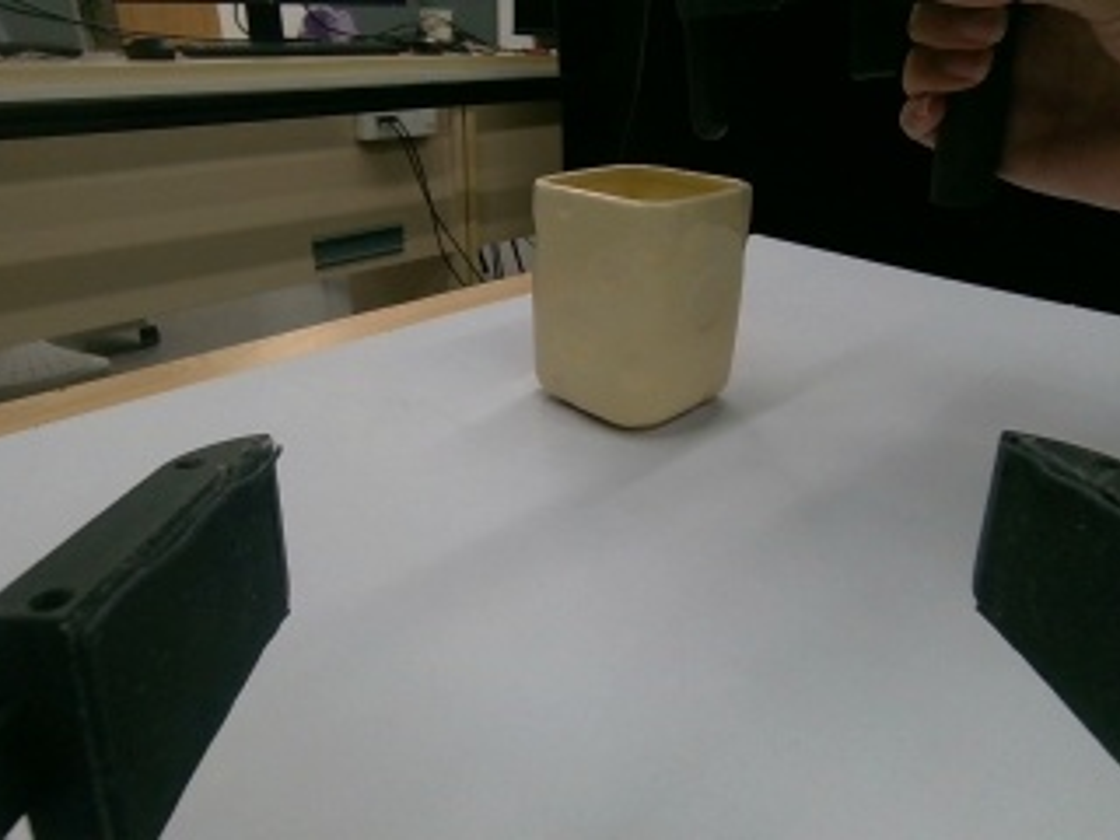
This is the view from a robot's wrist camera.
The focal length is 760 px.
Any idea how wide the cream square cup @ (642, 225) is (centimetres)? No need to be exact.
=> 10 cm, roughly.
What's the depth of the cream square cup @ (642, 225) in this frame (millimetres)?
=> The cream square cup @ (642, 225) sits about 316 mm away.
